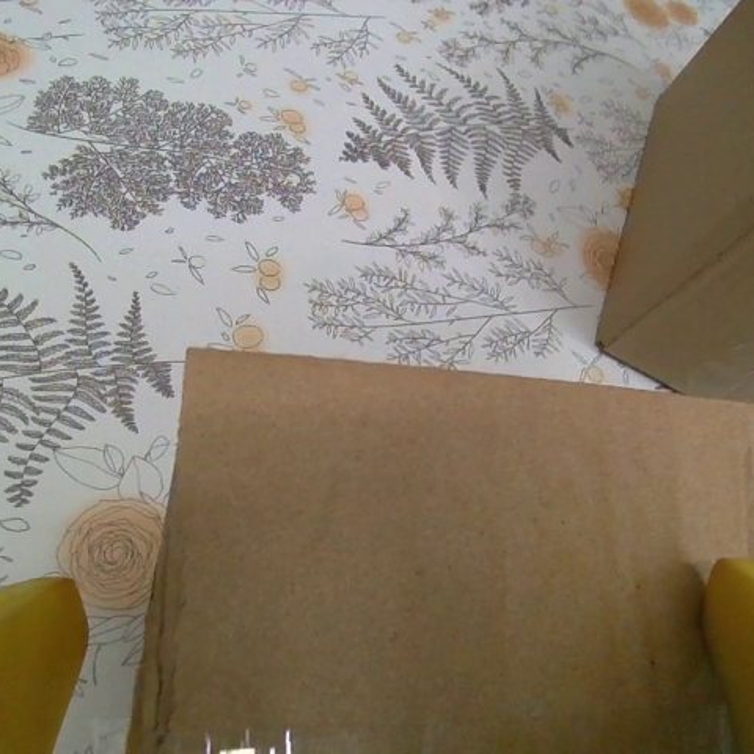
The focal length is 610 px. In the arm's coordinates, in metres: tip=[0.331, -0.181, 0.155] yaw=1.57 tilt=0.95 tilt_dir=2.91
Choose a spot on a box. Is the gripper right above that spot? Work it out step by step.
Box: at (742, 289)
Spot straight below the gripper: (387, 601)
Error right in the picture: about 0.176 m
Error up in the picture: about 0.133 m
Picture right, in the arm's axes = (cos(yaw), sin(yaw)) = (cos(1.57), sin(1.57)) = (0.001, 1.000)
Picture up, in the arm's axes = (-sin(yaw), cos(yaw)) = (-1.000, 0.001)
Move = error right * picture right + error up * picture up = 0.176 * (0.001, 1.000) + 0.133 * (-1.000, 0.001) = (-0.133, 0.176) m
Goal = tip + move = (0.331, -0.181) + (-0.133, 0.176) = (0.198, -0.005) m
Distance to move = sqrt((-0.133)^2 + 0.176^2) = 0.221 m
Lined up (within 0.02 m)? 0.221 >= 0.02, so no
